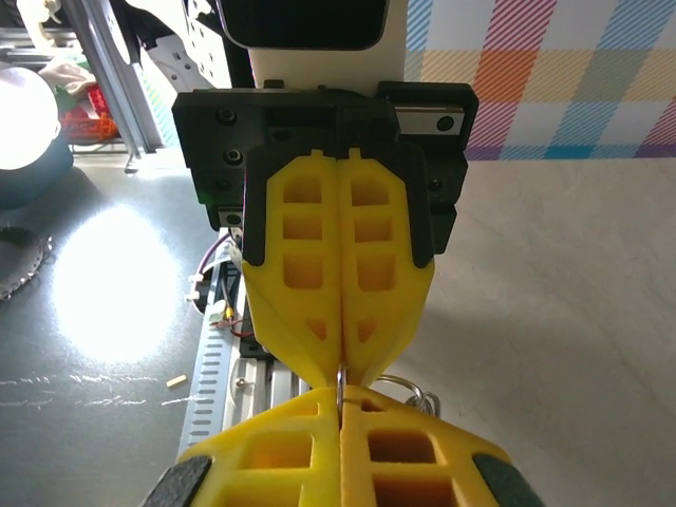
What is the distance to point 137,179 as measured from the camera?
2.210 feet

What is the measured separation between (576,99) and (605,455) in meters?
0.558

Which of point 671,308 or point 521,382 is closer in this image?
point 521,382

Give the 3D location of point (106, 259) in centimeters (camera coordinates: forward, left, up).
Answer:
(56.5, 31.1, -0.6)

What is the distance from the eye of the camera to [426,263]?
107mm

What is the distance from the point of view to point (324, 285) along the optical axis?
104 millimetres

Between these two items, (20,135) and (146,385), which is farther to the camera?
(20,135)

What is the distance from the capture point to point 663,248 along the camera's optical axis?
1.913ft

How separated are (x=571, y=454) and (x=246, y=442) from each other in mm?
454

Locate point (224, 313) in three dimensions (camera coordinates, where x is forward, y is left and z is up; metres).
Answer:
(0.504, 0.132, -0.071)

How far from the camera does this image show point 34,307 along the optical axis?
1.684 ft

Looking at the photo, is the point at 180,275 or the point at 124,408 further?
the point at 180,275

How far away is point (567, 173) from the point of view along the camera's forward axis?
0.689 meters

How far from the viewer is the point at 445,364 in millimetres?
469

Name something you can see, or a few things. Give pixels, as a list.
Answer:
- keyring [408,385]

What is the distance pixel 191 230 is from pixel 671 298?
649mm

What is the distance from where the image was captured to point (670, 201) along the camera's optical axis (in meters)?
0.648

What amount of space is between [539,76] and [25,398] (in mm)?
819
